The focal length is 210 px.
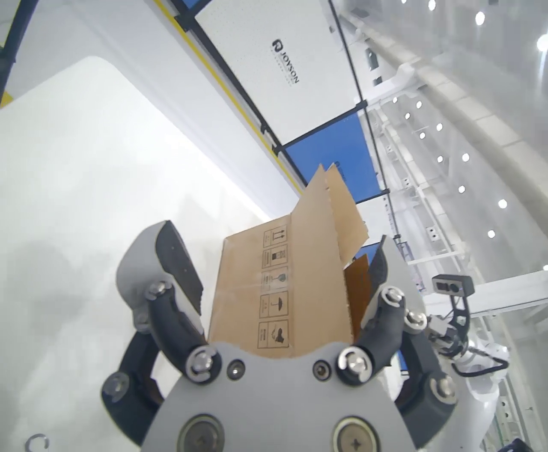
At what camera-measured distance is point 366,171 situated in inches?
112.24

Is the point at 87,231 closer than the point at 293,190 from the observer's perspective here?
Yes

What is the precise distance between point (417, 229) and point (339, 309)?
7.259 metres

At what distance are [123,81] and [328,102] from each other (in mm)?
2268

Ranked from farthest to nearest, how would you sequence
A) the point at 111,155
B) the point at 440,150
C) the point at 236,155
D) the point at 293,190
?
the point at 440,150 → the point at 293,190 → the point at 236,155 → the point at 111,155

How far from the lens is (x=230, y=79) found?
2001mm

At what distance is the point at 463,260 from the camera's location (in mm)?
5377

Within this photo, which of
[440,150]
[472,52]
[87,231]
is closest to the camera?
[87,231]

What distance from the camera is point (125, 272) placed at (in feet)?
0.257

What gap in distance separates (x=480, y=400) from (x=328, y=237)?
48.8 cm

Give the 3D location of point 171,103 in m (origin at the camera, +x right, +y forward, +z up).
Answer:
(-0.710, 1.293, 0.798)

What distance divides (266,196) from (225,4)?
163.2 centimetres

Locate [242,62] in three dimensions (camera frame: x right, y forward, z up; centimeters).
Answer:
(-36.2, 189.1, 156.1)

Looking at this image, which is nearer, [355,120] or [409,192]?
[355,120]

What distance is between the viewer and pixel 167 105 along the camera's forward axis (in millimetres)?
1264

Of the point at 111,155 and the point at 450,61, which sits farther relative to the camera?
the point at 450,61

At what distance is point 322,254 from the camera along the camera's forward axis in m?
0.227

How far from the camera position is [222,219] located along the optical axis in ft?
1.470

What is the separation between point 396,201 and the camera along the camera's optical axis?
649.2cm

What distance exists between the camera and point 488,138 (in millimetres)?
4288

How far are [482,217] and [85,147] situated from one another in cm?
739.5

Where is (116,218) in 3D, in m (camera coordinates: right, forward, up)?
(-0.217, 0.263, 0.010)

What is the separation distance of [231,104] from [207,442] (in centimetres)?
240.7
